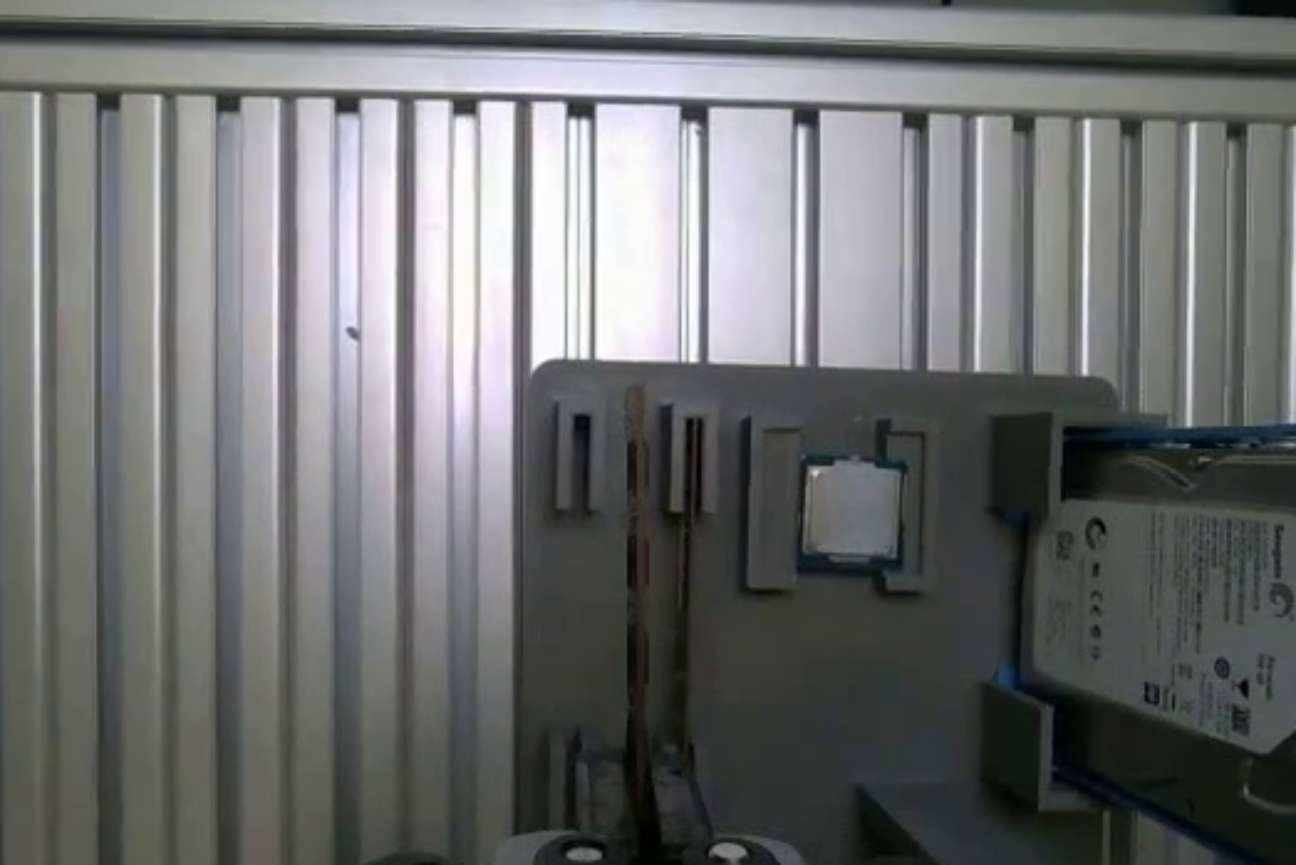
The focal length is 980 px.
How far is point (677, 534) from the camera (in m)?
0.329
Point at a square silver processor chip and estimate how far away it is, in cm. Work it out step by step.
Pixel: (851, 526)
Edge pixels: (850, 567), (853, 460)
Apparent size = √((853 - 850)² + (567 - 460)²) = 107 px
Real size ≈ 3.5 cm
Distance = focal length × real size / apparent size = 980 × 3.5 / 107 = 32.1 cm
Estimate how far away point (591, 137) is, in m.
0.336
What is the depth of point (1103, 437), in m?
0.294
